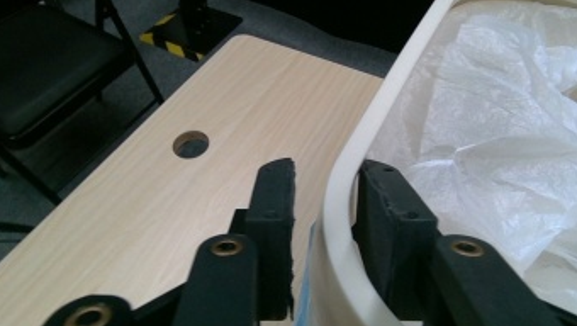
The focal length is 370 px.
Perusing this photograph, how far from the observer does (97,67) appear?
94.5 centimetres

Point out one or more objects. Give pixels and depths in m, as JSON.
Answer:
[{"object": "black chair", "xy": [19, 72], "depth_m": 0.905}]

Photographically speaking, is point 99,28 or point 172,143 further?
point 99,28

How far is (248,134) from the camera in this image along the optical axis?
1.677 ft

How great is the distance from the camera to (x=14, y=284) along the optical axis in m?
0.388

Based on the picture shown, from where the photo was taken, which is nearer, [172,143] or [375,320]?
[375,320]

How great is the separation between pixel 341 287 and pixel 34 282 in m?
0.429

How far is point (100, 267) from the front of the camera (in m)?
0.398

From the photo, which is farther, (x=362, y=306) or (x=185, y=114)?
(x=185, y=114)

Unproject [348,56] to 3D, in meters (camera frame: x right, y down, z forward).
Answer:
(0.247, -0.434, 1.515)

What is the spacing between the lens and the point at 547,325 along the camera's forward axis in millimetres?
50

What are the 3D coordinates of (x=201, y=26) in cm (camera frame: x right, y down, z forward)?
(-39.9, -62.5, 170.0)

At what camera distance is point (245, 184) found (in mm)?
461

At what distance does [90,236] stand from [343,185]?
1.343 ft

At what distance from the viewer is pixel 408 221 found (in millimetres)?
75

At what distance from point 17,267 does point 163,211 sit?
0.162 m

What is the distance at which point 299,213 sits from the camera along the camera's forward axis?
436 mm

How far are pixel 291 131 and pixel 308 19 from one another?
3.824ft
